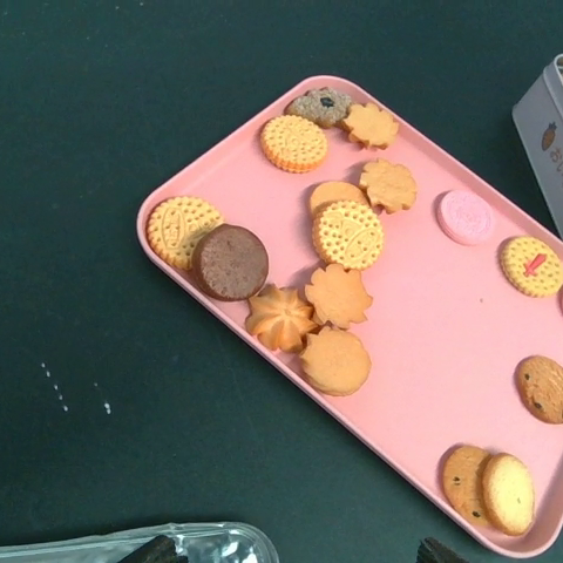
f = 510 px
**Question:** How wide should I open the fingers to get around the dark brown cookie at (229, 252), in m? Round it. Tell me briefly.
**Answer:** I'd say 0.04 m.

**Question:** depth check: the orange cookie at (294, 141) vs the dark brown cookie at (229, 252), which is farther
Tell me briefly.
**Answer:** The orange cookie.

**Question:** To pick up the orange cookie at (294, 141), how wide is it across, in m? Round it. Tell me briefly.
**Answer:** 0.05 m or so.

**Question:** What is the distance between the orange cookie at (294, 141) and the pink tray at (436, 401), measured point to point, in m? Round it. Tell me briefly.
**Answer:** Close to 0.20 m.

